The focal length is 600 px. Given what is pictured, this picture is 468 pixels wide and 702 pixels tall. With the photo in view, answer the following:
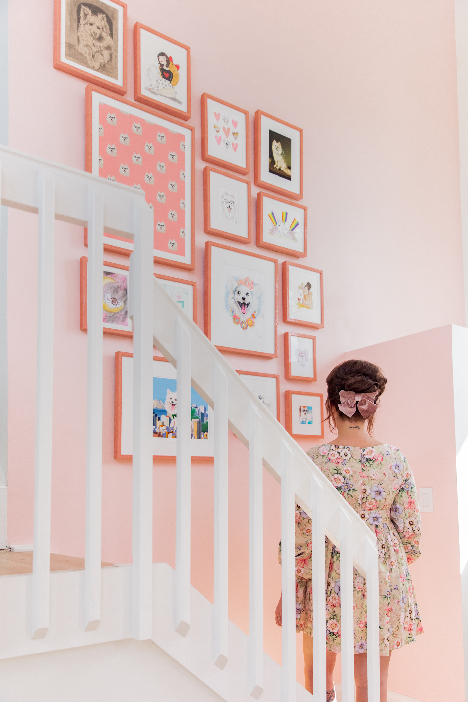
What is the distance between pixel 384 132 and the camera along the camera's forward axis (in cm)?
325

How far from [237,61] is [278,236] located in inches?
31.1

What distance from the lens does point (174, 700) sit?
1.18 m

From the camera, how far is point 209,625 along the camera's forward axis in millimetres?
1218

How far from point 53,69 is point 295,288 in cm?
129

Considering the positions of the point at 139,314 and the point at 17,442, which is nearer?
the point at 139,314

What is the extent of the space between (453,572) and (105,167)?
196cm

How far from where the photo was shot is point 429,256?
133 inches

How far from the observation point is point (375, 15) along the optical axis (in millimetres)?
3287

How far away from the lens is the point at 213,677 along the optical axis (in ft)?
3.97

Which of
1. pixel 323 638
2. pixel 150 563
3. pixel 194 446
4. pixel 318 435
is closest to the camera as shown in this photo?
pixel 150 563

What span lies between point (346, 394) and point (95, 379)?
1.01 meters

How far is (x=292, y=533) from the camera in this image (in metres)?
1.32

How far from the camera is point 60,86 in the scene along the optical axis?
6.77ft

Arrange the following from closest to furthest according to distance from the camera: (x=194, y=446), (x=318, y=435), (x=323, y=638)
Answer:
(x=323, y=638) < (x=194, y=446) < (x=318, y=435)

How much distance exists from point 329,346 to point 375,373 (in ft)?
3.01

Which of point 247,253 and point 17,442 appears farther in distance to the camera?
point 247,253

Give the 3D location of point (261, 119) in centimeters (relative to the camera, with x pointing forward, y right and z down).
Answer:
(266, 12, -103)

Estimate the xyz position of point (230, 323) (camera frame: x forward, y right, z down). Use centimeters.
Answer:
(243, -1, -11)

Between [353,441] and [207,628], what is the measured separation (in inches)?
33.5

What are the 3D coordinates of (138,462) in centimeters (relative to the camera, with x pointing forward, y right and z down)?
(113, -18, 21)

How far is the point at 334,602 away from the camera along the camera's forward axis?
1.79m

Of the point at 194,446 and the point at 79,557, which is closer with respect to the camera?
the point at 79,557
